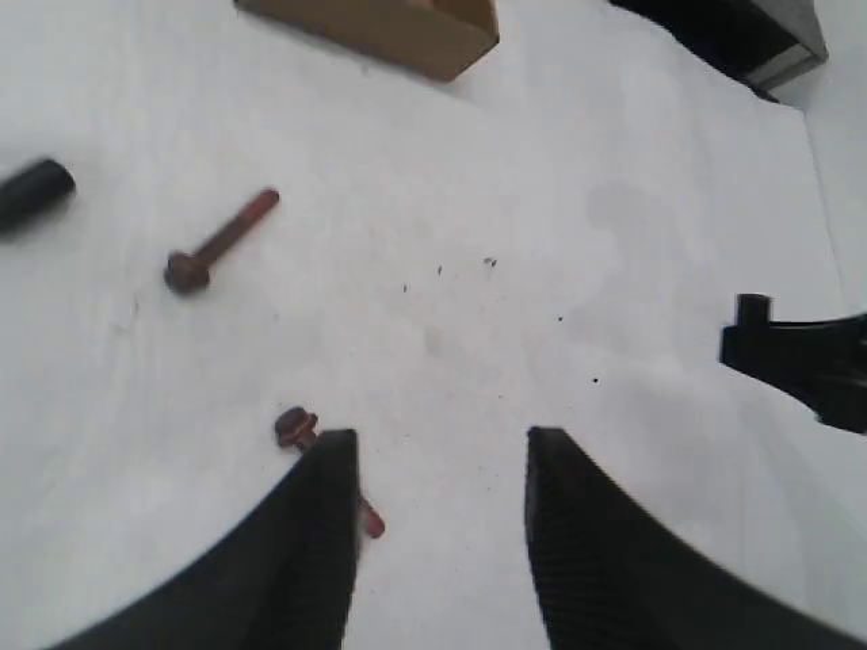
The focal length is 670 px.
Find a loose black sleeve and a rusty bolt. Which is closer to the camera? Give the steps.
Loose black sleeve: pixel (30, 194), depth ≈ 25.0 cm
Rusty bolt: pixel (294, 428), depth ≈ 29.3 cm
Compare the depths: 25.0 < 29.3
Answer: loose black sleeve
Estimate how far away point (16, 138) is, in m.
0.261
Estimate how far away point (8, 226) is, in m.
0.248
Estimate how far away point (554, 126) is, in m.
0.506
